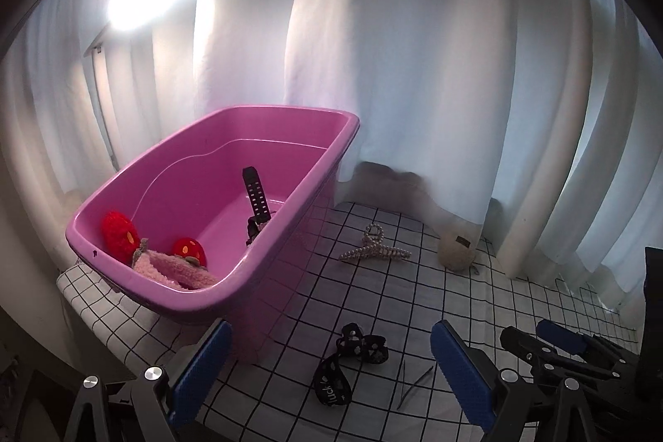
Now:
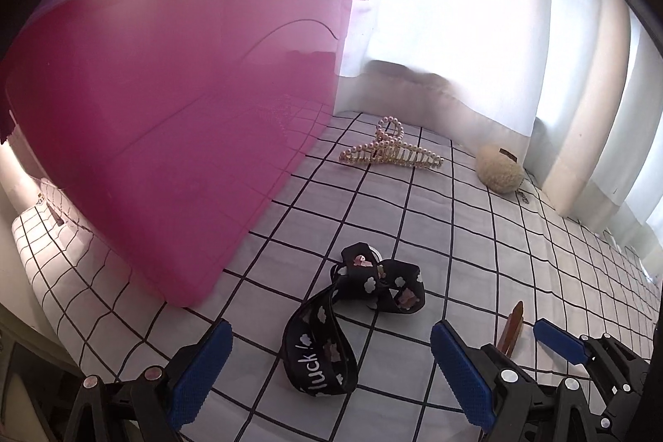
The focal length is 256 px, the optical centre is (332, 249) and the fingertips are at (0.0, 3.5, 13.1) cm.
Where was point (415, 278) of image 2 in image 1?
[382, 344]
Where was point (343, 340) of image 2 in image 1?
[344, 378]
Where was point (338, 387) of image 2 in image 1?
[342, 401]
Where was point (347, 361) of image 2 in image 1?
[346, 389]
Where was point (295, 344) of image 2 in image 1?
[319, 381]
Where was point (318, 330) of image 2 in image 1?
[331, 373]
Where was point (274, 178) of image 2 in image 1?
[298, 278]
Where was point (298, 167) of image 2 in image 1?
[311, 265]
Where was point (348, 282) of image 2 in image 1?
[346, 348]
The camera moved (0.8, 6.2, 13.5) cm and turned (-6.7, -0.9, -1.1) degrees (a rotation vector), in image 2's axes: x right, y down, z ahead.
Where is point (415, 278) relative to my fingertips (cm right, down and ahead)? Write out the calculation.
Same point in image 1: (382, 344)
Lens distortion: too large to triangulate
Estimated depth ≈ 15.8 cm
Right of the camera ≈ 5.3 cm
Down from the camera ≈ 1.9 cm
Offset = (right, down, depth) - fingertips = (5.3, 1.9, 15.8) - (0.0, 3.5, 13.1) = (5.3, -1.6, 2.7) cm
Would closing now pinch that exact spot? no
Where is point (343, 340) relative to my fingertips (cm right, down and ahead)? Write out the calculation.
Same point in image 1: (344, 378)
Lens distortion: small
Without the rotation = (344, 378) rotated by (6.7, 0.9, 1.1) degrees = (345, 343)
Parallax in y = 343 - 340 = 3 px, too small to triangulate
Estimated depth ≈ 13.4 cm
Right of the camera ≈ 0.6 cm
Down from the camera ≈ 5.0 cm
Offset = (right, down, depth) - fingertips = (0.6, 5.0, 13.4) - (0.0, 3.5, 13.1) = (0.6, 1.5, 0.3) cm
Would closing now pinch that exact spot? maybe
